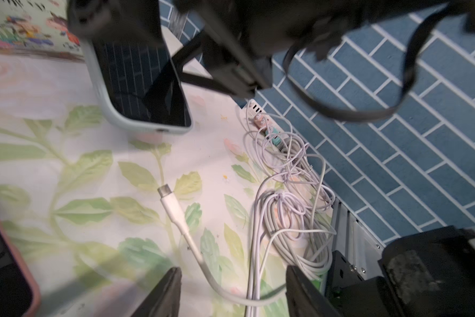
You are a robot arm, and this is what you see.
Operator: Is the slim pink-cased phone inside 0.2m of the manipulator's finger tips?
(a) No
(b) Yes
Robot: b
